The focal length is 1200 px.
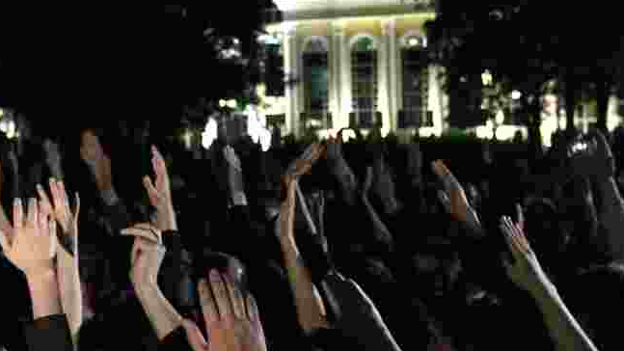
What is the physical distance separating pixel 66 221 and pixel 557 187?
5778mm

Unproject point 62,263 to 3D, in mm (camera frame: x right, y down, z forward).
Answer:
(-822, 290, 3952)

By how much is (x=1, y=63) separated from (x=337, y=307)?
3895cm

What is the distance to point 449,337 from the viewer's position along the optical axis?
4.78m

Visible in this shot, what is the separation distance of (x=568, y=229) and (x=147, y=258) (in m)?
3.87

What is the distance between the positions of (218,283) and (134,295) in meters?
2.80

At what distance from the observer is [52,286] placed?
375 centimetres

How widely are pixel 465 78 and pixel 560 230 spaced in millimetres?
35796

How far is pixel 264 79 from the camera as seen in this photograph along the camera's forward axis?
6129 centimetres

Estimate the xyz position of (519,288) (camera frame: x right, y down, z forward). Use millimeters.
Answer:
(776, 424, 4473)

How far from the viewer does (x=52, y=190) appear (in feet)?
15.5

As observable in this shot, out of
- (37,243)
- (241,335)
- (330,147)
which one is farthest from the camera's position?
(330,147)

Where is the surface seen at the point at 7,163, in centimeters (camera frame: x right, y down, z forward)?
(-315, -13, 1241)

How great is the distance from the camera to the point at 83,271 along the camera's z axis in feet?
19.3

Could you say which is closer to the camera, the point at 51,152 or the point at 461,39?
the point at 51,152

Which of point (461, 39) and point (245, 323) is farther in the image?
point (461, 39)

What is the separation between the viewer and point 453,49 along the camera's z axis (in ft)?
135

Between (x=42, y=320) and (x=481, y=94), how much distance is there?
4404 cm

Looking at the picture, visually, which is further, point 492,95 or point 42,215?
point 492,95

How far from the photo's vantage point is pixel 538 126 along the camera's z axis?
36.3 meters

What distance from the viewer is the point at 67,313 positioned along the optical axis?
3.85 metres

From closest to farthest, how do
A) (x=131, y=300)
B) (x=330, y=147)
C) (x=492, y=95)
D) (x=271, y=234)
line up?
1. (x=131, y=300)
2. (x=271, y=234)
3. (x=330, y=147)
4. (x=492, y=95)

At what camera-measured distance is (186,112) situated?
52.7 metres
